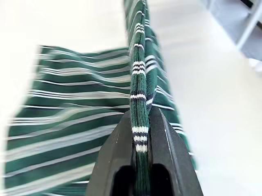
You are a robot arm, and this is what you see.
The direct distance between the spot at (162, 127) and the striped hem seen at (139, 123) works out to 1.2 centimeters.
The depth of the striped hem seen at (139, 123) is 6.4 centimeters.
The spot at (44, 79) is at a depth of 19.6 centimeters.
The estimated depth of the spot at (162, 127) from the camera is 6.4 centimeters.
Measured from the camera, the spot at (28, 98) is 18.4 centimeters away.
